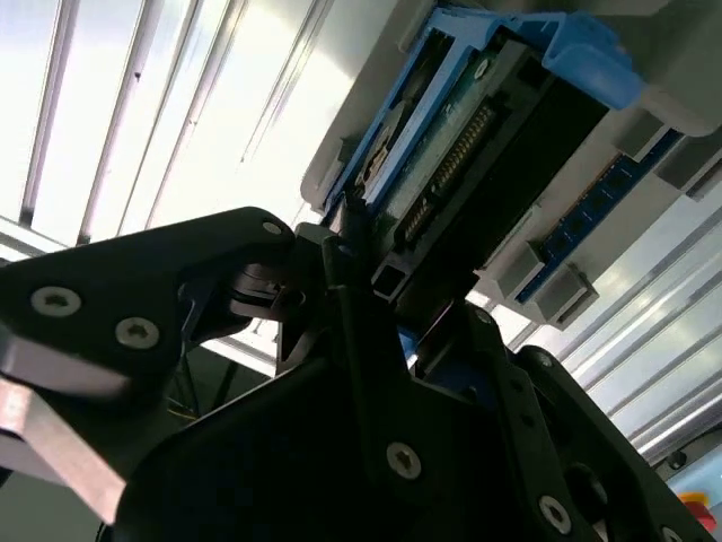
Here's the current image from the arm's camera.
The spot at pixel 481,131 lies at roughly 0.099 meters from the camera.
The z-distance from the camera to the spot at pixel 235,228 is 0.102 meters.
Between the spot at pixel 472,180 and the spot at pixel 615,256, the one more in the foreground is the spot at pixel 472,180.
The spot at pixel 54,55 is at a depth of 0.252 meters.
